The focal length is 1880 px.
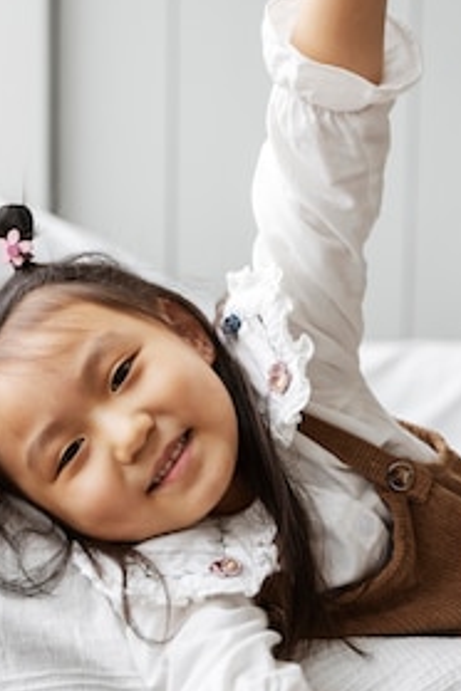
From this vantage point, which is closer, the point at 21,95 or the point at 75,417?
the point at 75,417

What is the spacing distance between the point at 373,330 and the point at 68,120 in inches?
21.3

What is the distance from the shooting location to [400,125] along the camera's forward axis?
2.69 m

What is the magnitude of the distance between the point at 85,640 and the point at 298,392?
23cm

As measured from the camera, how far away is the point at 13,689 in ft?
3.31

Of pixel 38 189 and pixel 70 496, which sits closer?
pixel 70 496

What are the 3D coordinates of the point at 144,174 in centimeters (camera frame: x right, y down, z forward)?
(-12, -25, 275)

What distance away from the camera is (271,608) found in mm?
1128

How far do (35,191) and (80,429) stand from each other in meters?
1.64

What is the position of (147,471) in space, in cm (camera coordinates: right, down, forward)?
(-5, 7, 110)

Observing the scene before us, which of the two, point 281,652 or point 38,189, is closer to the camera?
point 281,652

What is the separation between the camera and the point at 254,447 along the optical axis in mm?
1179

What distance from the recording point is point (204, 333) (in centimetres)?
125

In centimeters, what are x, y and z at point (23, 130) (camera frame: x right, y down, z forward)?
(-30, -31, 271)

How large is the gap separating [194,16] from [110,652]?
1772 mm

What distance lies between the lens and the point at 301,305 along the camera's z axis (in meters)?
1.26

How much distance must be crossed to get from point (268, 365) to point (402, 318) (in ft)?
5.14

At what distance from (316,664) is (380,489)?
0.19 meters

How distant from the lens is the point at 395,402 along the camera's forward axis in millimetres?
2090

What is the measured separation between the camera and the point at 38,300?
46.2 inches

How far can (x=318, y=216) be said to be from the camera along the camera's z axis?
1242 mm
